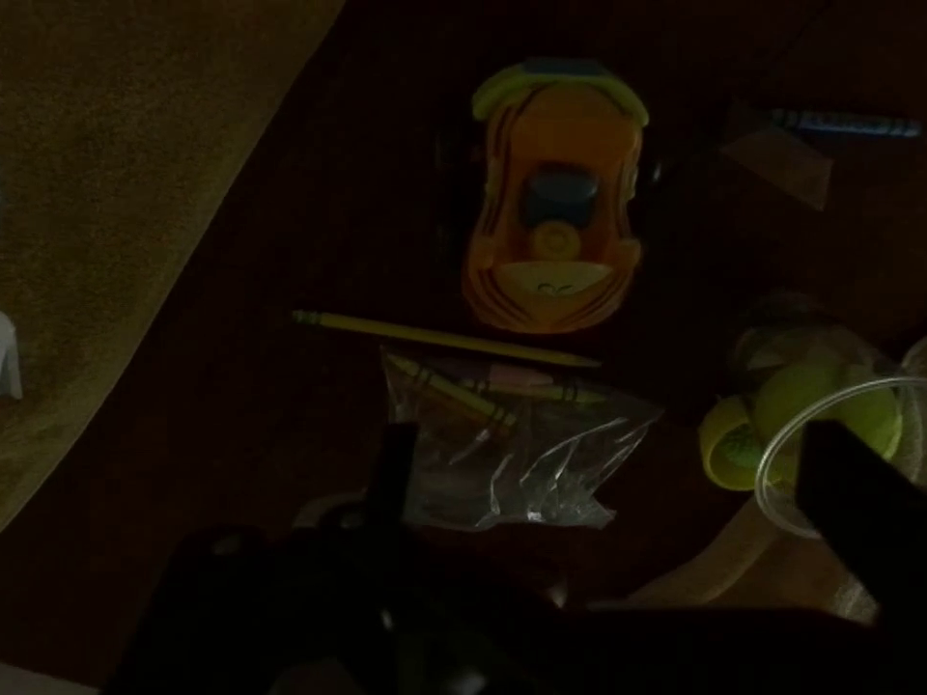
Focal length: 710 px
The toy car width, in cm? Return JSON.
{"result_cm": 6.0}
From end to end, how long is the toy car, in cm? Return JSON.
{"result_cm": 11.5}
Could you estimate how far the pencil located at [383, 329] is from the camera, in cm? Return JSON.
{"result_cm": 37.7}
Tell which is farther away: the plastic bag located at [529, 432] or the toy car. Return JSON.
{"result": "plastic bag"}
